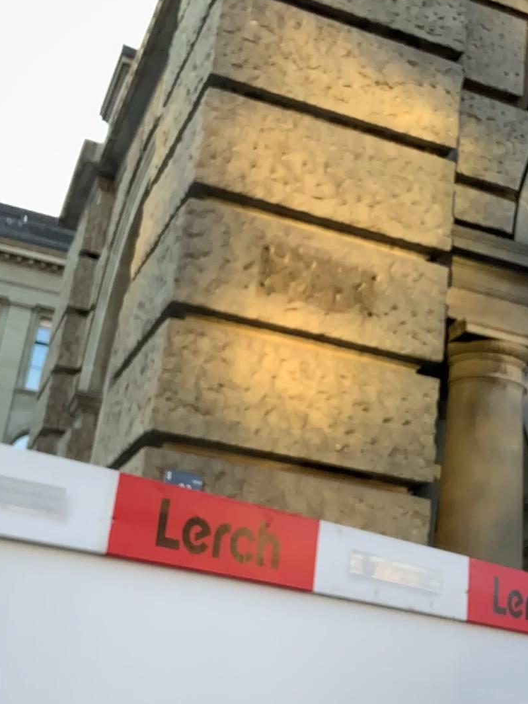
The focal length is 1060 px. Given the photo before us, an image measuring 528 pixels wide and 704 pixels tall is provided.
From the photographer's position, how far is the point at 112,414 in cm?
428

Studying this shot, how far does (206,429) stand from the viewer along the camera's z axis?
156 inches

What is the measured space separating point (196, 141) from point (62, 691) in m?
2.89

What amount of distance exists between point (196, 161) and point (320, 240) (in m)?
0.59

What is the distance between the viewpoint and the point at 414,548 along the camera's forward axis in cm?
245

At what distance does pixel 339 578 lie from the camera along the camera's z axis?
2272 mm

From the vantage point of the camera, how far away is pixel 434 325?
14.4 ft

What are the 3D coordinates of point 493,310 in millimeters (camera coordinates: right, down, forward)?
(1053, -190, 4815)

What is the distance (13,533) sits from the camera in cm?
181

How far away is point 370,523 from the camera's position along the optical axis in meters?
4.10

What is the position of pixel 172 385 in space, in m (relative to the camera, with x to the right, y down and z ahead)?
(-0.35, 0.12, 4.05)

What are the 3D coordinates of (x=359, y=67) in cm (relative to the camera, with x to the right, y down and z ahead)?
(42, -125, 464)

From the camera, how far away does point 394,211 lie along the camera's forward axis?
4.49 metres

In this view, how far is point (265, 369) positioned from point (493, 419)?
1146mm

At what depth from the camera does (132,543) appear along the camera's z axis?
6.37 feet
